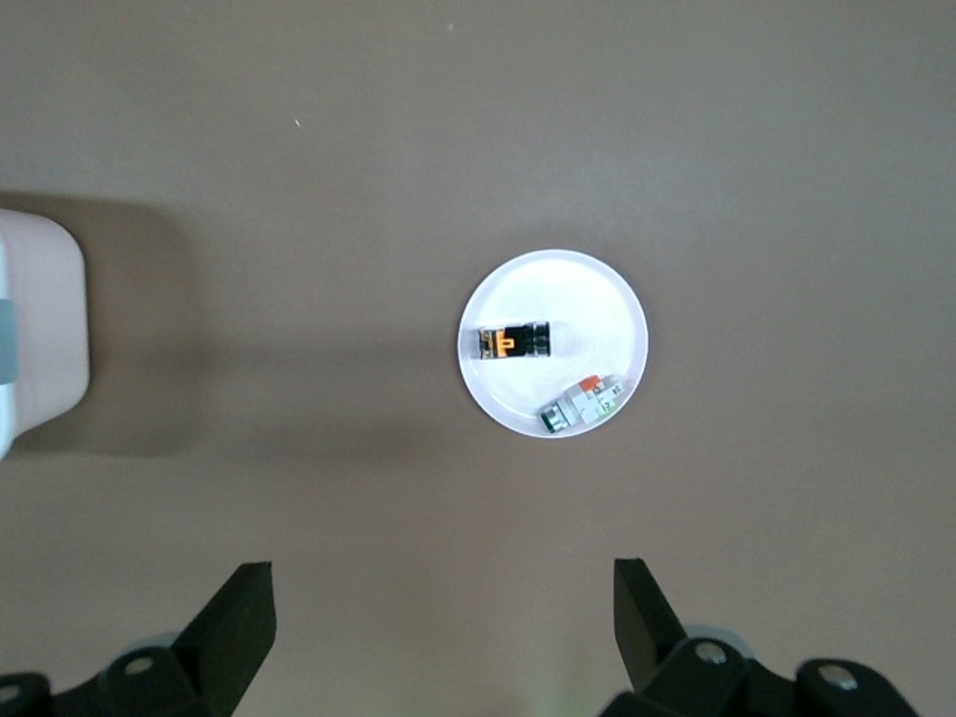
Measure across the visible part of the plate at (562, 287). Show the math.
True size ≈ 18.3 cm
Opposite edges: (459, 343), (647, 343)
Size in pixels = 647 - 459 = 188 px
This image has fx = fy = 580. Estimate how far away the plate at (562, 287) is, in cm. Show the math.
Depth = focal length × true size / size in pixels = 580 × 18.3 / 188 = 56.5 cm
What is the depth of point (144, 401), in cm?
58.8
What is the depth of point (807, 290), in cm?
56.6
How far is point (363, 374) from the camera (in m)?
0.583
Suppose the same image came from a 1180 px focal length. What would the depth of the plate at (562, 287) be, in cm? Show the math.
Depth = focal length × true size / size in pixels = 1180 × 18.3 / 188 = 114.9 cm
